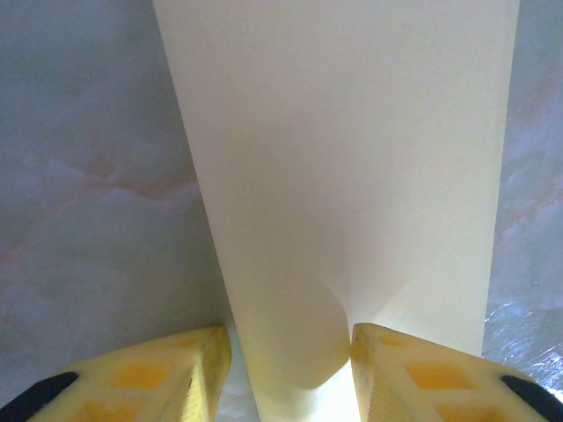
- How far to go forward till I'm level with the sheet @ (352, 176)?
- 0.6 in
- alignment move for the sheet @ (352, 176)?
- Right by 0.7 in, up by 1.4 in
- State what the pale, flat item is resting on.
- The pale, flat item is resting on a grey, marble-patterned surface.
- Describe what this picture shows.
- A pale cream, paper-like item lies on a grey marbled surface with faint reddish veins, with two yellow gripper fingers at the bottom edge.
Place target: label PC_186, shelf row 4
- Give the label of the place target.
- PC_186
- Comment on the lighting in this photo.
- The lighting is uneven, with a bright glare at the lower right and soft shadows elsewhere.
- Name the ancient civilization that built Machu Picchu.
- The Inca
